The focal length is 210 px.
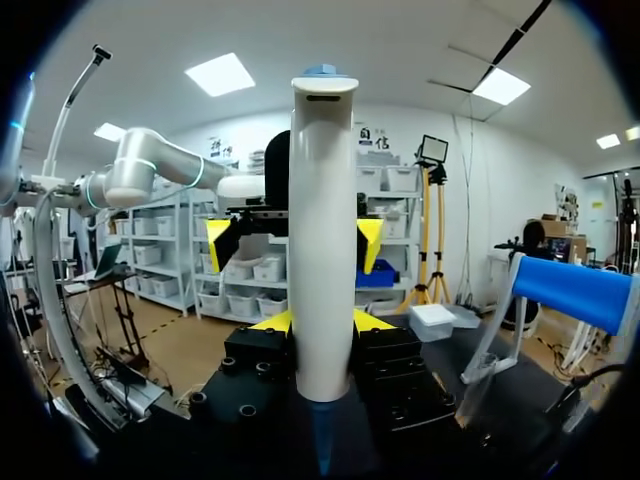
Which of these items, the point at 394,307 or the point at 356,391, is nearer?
the point at 356,391

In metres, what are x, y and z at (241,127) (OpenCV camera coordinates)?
(-1.115, -1.429, 2.439)

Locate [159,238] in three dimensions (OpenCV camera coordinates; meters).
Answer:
(-2.024, 0.062, 2.017)

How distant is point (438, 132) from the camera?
7.191 ft

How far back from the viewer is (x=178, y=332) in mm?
1628

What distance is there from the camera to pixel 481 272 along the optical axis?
2.179 meters

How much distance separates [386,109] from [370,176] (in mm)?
1185

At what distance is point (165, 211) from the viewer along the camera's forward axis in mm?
2495

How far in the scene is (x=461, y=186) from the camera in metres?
2.187

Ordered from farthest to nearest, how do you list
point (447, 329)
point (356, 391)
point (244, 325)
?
point (244, 325), point (447, 329), point (356, 391)

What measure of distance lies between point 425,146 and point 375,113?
1.119m

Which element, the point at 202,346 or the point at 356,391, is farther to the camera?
the point at 202,346

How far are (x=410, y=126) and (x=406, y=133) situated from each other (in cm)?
12.7

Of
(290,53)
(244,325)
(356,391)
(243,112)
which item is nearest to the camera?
(356,391)

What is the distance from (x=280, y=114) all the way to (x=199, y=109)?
1142mm

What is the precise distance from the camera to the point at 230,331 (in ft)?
6.130

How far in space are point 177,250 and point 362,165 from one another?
2327 mm

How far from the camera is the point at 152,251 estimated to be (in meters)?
2.276

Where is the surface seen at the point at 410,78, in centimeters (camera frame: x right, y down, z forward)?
(90.7, -162.9, 164.1)

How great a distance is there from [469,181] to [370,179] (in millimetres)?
1488

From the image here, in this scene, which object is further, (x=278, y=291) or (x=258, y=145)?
(x=258, y=145)

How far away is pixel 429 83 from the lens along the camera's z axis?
1.654m

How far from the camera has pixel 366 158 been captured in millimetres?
2288
